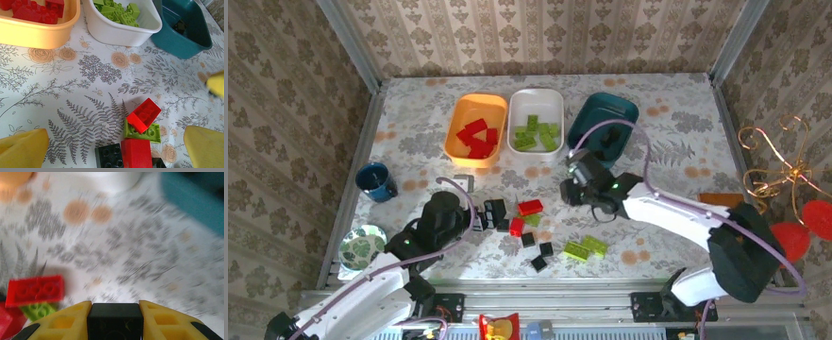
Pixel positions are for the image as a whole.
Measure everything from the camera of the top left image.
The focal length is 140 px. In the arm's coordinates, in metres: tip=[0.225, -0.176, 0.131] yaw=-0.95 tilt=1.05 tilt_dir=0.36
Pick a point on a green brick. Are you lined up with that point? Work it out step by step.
Green brick: pixel (150, 133)
Going straight down, the gripper lands at: (81, 149)
Offset right in the picture: about 0.112 m
Offset up in the picture: about 0.027 m
Picture right, in the arm's axes = (cos(yaw), sin(yaw)) = (cos(-0.95), sin(-0.95)) = (0.582, -0.813)
Picture up, in the arm's axes = (-sin(yaw), cos(yaw)) = (0.813, 0.582)
Move = offset right * picture right + offset up * picture up = 0.112 * (0.582, -0.813) + 0.027 * (0.813, 0.582) = (0.087, -0.075) m
Goal = tip + move = (0.225, -0.176) + (0.087, -0.075) = (0.312, -0.251) m
Length of the move = sqrt(0.087^2 + (-0.075)^2) = 0.115 m
Lined up (within 0.02 m)? 0.115 >= 0.02, so no
